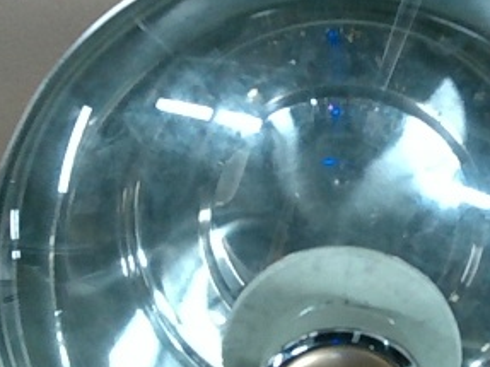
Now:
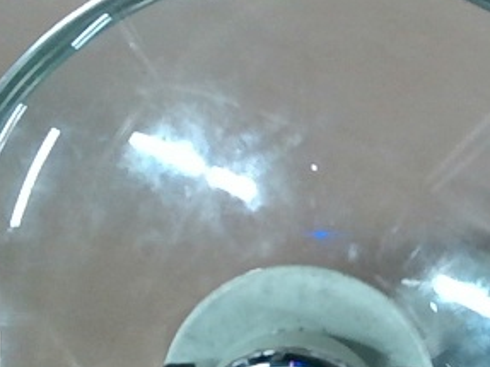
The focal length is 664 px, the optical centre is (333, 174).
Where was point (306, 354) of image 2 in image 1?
moved
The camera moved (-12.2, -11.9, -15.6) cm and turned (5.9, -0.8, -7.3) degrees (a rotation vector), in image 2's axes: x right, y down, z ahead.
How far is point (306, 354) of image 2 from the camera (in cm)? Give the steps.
Match in image 1: it moved, so can't triangulate
Depth by eye ≈ 14.3 cm
